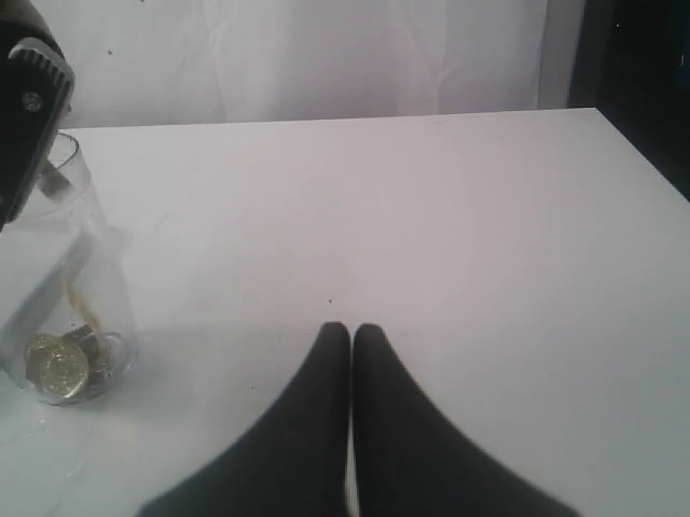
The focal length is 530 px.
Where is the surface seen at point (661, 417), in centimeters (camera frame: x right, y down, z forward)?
(14.5, 8.3, 24.5)

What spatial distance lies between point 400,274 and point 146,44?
1.479 feet

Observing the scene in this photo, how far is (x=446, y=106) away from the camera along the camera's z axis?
0.648m

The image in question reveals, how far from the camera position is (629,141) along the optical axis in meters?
0.536

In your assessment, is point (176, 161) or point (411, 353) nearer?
point (411, 353)

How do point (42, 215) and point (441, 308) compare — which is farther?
point (441, 308)

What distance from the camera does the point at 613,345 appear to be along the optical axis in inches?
11.32

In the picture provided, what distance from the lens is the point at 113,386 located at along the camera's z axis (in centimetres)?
28.4

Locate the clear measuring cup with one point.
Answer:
(68, 282)

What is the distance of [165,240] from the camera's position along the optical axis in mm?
415

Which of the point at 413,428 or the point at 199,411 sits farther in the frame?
the point at 199,411

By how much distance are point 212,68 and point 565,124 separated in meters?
0.407

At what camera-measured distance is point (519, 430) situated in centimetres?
24.4

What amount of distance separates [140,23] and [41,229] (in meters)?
0.450

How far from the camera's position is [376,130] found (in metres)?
0.607

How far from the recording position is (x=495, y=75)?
0.628 m

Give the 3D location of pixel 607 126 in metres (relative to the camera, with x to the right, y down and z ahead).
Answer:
(0.280, -0.117, 0.570)

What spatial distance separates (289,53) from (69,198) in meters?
0.424
